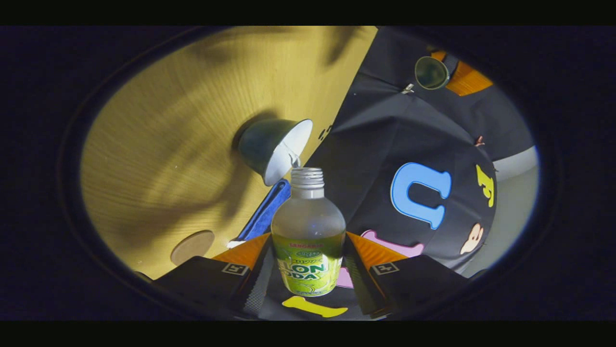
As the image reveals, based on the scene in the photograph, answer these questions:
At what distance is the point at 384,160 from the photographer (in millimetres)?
531

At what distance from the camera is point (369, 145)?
1.781 ft

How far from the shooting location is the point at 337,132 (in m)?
0.580

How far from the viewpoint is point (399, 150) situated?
0.488 meters

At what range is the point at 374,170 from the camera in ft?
1.835

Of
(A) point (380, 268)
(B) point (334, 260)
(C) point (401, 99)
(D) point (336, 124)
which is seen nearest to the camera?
(A) point (380, 268)

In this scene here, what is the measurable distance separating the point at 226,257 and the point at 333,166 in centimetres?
57.0

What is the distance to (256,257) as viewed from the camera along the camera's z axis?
0.089 meters

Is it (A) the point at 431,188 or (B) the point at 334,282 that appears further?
(A) the point at 431,188

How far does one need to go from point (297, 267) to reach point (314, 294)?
47mm

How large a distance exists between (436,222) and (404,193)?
252 mm

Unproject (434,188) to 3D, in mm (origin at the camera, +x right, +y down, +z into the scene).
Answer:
(493, 49, 455)

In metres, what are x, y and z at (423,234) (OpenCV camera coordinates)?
(0.526, 0.295, 0.515)

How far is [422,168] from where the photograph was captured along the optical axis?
465 mm

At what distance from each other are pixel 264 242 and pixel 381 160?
1.777 feet

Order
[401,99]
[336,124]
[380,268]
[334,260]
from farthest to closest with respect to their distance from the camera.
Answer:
[336,124] → [401,99] → [334,260] → [380,268]

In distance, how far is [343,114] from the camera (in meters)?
0.546

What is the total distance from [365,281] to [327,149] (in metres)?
0.582

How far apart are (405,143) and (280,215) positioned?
0.543 metres

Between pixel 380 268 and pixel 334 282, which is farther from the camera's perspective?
pixel 334 282

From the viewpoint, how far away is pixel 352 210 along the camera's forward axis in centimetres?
64.3

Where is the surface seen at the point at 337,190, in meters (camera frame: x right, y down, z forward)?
(0.122, 0.060, 0.645)
